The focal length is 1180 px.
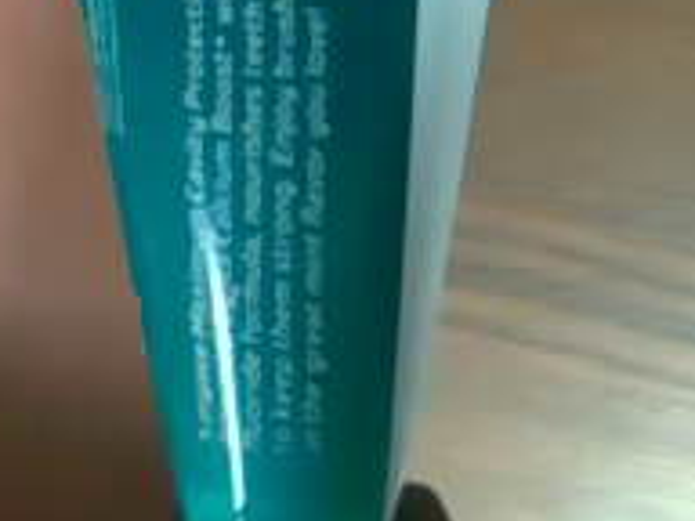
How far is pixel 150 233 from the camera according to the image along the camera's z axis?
0.074 meters

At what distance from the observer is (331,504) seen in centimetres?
7.8

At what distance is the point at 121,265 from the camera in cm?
25.0

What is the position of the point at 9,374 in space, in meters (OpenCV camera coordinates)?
(-0.075, 0.025, 0.259)

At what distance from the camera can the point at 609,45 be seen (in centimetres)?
23.3

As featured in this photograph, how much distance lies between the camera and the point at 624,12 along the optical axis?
231mm

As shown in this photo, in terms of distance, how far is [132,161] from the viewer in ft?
0.239

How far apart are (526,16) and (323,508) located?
170mm

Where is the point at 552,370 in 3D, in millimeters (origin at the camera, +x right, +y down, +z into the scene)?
(42, 22, 256)

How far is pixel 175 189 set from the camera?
0.239ft

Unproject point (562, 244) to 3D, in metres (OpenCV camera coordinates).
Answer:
(0.043, -0.004, 0.247)

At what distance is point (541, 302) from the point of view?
0.251 meters

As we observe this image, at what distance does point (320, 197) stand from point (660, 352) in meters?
0.195

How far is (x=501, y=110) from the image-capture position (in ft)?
0.780
